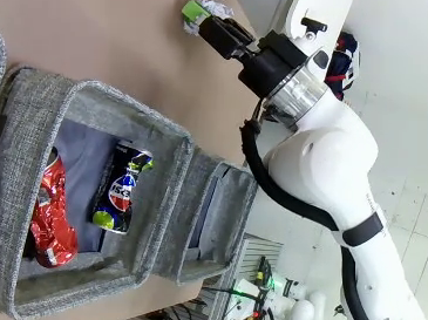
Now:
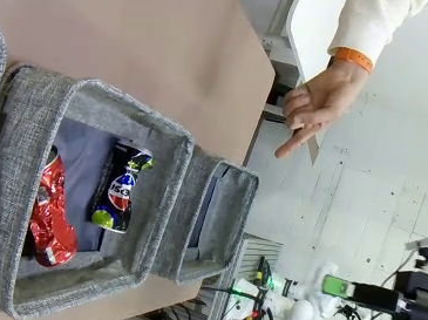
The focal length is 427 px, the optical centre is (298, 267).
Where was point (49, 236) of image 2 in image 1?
[50, 237]
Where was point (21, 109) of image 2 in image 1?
[21, 111]
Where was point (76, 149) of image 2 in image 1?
[77, 150]
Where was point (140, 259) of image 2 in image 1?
[141, 260]
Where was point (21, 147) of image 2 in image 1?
[22, 148]
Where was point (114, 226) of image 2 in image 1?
[114, 227]
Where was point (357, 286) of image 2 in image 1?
moved
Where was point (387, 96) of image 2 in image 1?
[387, 96]
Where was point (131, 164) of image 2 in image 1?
[132, 165]
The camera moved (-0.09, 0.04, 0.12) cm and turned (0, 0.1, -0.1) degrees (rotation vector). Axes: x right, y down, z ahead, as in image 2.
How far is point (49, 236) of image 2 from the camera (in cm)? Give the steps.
Same point in image 1: (50, 237)
Lens distortion: too large to triangulate
Depth by eye ~ 38.1 cm
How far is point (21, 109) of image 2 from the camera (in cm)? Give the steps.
Same point in image 1: (21, 111)
Lens distortion: too large to triangulate
Depth by eye ~ 27.6 cm
